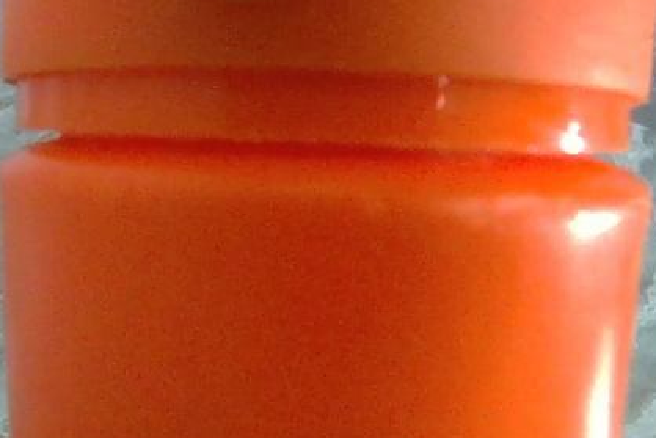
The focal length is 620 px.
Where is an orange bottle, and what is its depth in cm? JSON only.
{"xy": [324, 251], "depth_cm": 4.3}
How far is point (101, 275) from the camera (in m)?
0.046
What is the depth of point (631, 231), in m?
0.048
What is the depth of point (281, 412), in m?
0.045
